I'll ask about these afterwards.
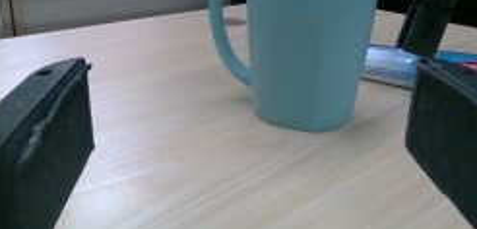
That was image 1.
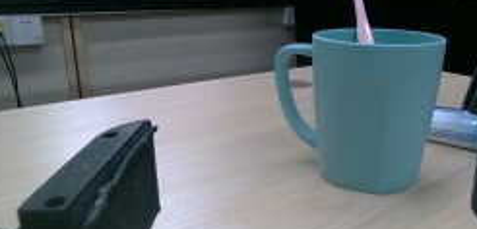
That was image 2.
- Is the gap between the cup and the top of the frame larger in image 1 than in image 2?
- No
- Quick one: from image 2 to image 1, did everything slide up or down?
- Up
